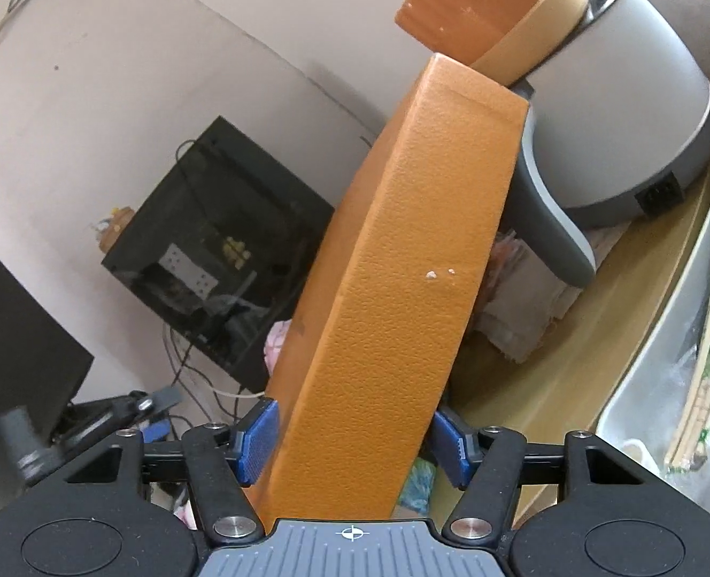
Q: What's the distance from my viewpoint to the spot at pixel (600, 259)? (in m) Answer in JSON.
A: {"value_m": 0.230}
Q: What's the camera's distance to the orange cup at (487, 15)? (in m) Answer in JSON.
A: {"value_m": 0.180}
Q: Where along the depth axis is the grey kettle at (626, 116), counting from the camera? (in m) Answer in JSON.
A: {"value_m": 0.165}
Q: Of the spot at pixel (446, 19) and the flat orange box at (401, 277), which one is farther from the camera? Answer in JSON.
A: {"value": "spot at pixel (446, 19)"}
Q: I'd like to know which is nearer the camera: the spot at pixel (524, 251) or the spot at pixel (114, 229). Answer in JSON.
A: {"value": "spot at pixel (524, 251)"}
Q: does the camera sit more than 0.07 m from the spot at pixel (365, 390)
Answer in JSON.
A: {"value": true}
